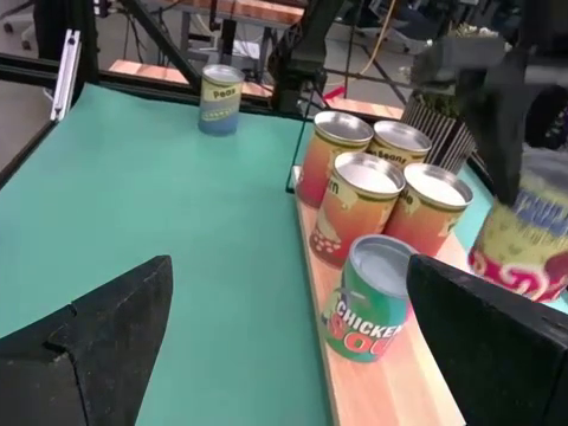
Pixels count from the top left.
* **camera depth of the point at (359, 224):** 36 cm
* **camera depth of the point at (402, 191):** 36 cm
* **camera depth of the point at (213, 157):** 60 cm
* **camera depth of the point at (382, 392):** 30 cm
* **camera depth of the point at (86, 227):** 43 cm
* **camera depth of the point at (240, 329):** 37 cm
